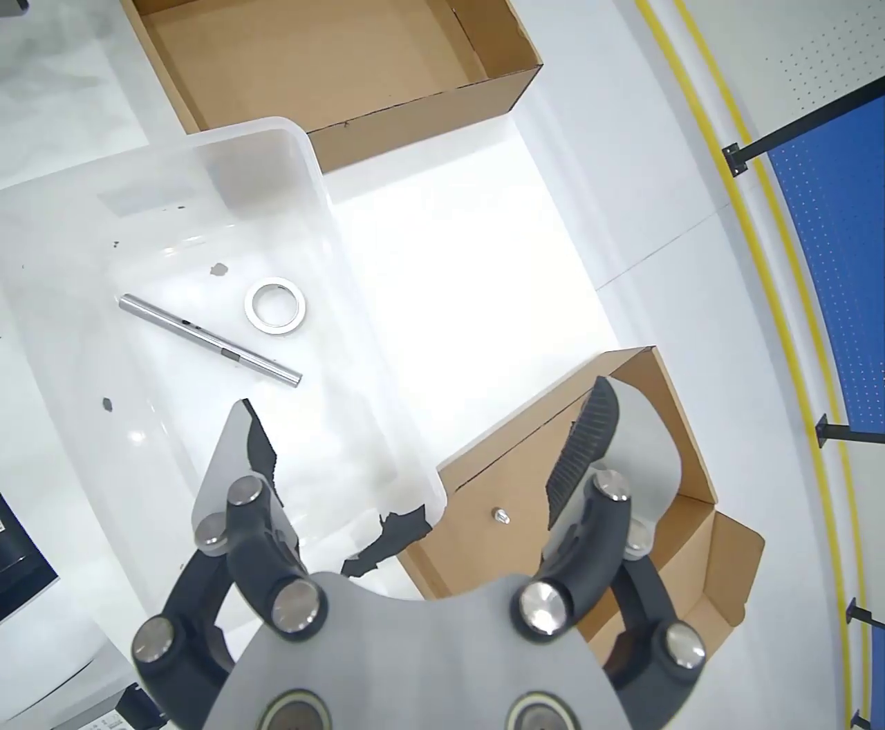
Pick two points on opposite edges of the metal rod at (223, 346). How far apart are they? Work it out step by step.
Real size ≈ 15.9 cm
Edges: (119, 298), (299, 382)
Size in pixels = √((299 − 119)² + (382 − 298)²) = 199 px
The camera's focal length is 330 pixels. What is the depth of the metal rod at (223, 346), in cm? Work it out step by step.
Distance from the camera = focal length × real size ÷ size in pixels = 330 × 15.9 ÷ 199 = 26.4 cm
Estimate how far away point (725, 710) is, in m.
1.253
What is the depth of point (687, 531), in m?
0.352
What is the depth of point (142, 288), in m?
0.271
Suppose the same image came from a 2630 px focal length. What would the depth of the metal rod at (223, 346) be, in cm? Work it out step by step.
Distance from the camera = focal length × real size ÷ size in pixels = 2630 × 15.9 ÷ 199 = 210.1 cm
